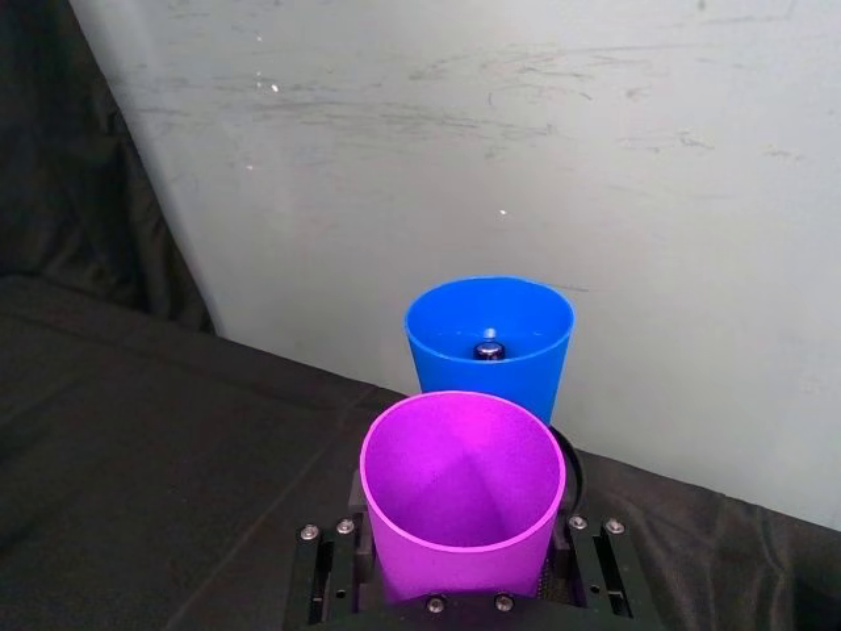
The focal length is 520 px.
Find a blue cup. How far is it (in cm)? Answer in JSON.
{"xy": [465, 316], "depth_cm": 22.2}
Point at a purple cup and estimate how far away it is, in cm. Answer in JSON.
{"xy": [463, 472], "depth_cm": 15.7}
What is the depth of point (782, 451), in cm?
61.9
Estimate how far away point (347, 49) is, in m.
0.610
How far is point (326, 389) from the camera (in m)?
0.438
